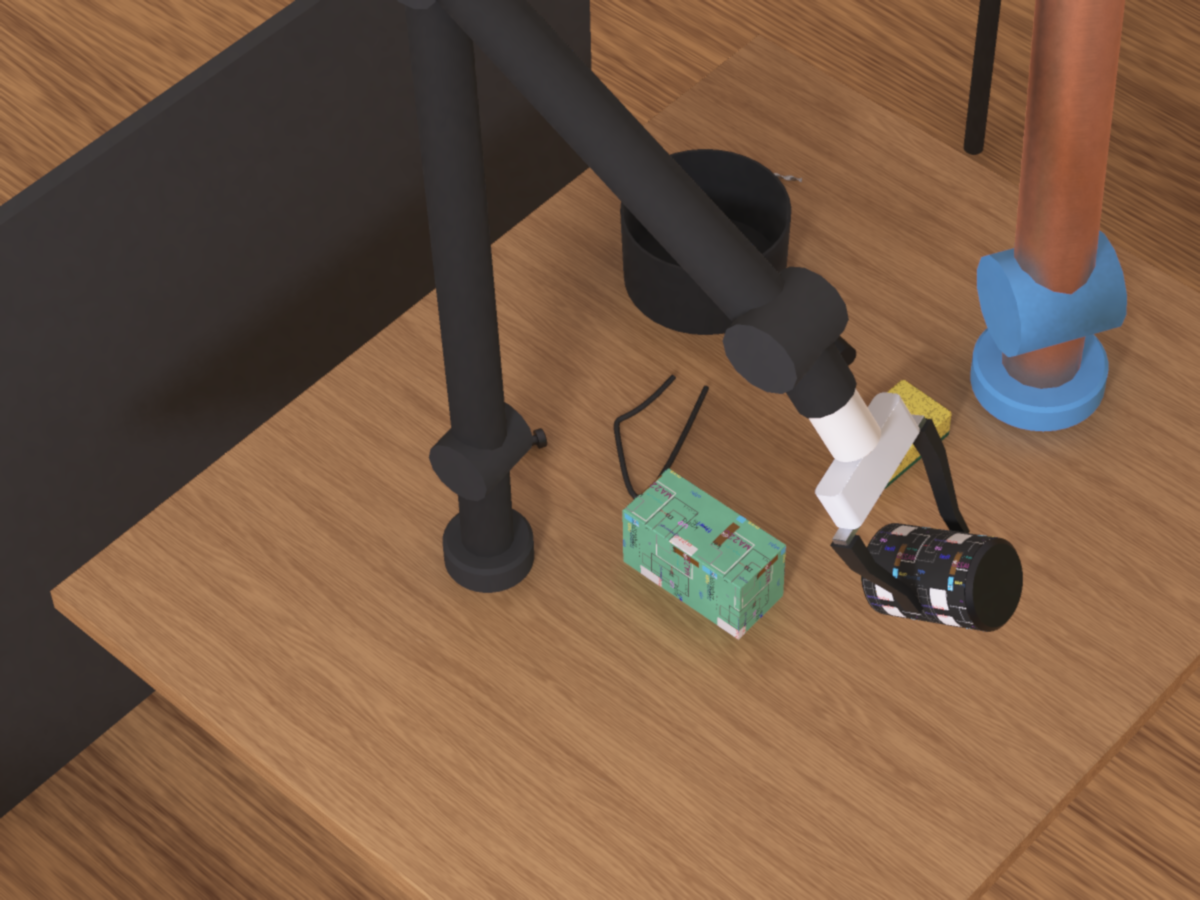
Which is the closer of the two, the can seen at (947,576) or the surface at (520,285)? the can seen at (947,576)
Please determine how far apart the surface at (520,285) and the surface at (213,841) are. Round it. ~0.8 metres
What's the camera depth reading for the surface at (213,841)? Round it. ~3.3 metres
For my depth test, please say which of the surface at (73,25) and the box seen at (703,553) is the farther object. the surface at (73,25)
